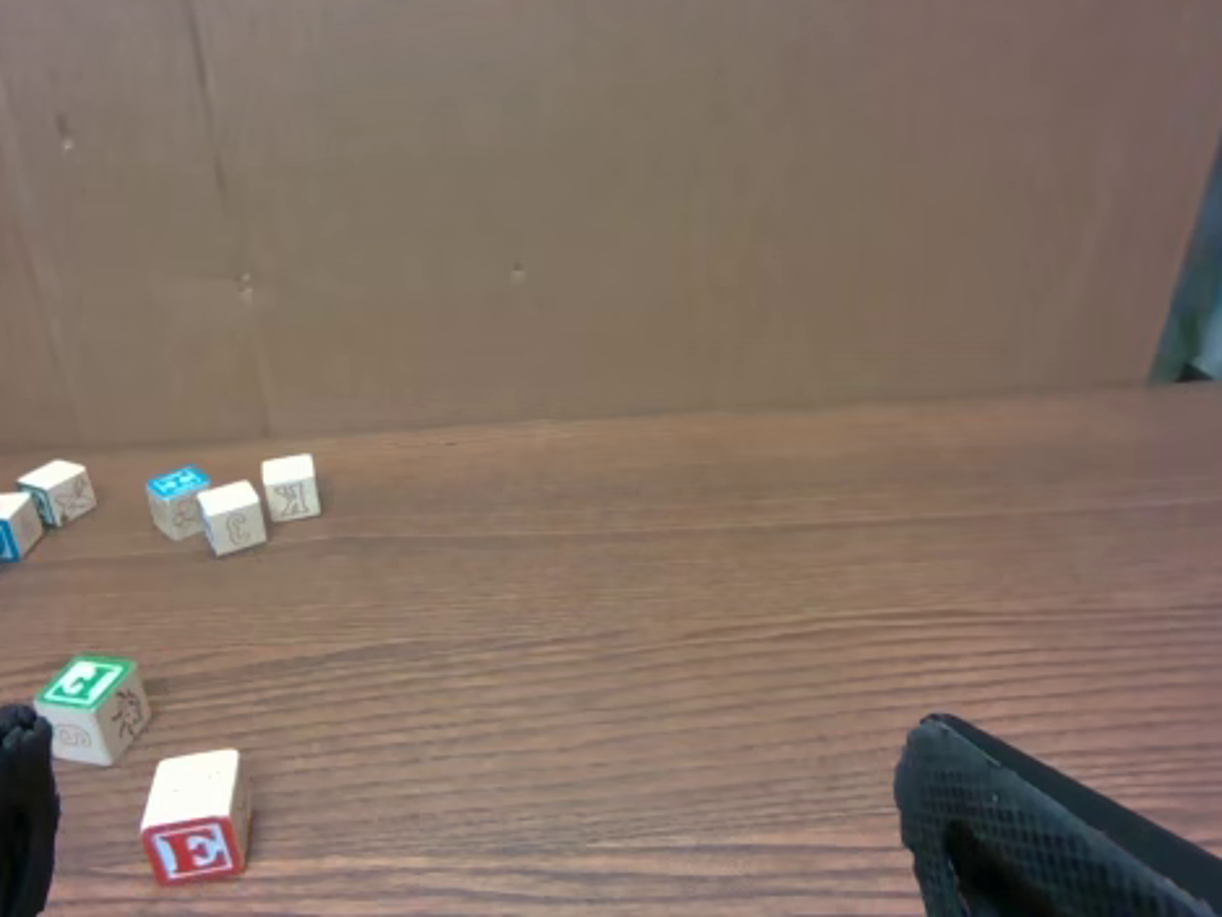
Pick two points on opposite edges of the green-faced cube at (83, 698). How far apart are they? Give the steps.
Physical size ≈ 4.1 cm
Endpoints: (58, 673), (128, 743)
Size in the image = √((128 - 58)² + (743 - 673)²) = 99 px
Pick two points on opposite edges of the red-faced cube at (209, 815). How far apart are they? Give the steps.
Physical size ≈ 3.8 cm
Endpoints: (140, 824), (251, 810)
Size in the image = √((251 - 140)² + (824 - 810)²) = 112 px
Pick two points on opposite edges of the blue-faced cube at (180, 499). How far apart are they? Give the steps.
Physical size ≈ 3.9 cm
Endpoints: (174, 472), (190, 535)
Size in the image = √((190 - 174)² + (535 - 472)²) = 65 px
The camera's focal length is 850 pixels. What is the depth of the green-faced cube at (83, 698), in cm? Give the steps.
Distance = focal length · physical size / size in the image = 850 · 4.1 / 99 = 35.2 cm
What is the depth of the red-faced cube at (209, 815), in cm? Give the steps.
Distance = focal length · physical size / size in the image = 850 · 3.8 / 112 = 28.8 cm
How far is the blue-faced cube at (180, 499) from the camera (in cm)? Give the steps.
Distance = focal length · physical size / size in the image = 850 · 3.9 / 65 = 51.0 cm
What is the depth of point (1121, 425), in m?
0.569
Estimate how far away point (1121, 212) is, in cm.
56.9
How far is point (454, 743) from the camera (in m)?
0.348
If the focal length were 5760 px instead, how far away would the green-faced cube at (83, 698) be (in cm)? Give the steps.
Distance = focal length · physical size / size in the image = 5760 · 4.1 / 99 = 238.5 cm
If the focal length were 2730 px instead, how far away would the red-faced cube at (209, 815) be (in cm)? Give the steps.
Distance = focal length · physical size / size in the image = 2730 · 3.8 / 112 = 92.6 cm
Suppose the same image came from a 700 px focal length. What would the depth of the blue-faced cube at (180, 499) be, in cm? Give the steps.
Distance = focal length · physical size / size in the image = 700 · 3.9 / 65 = 42.0 cm
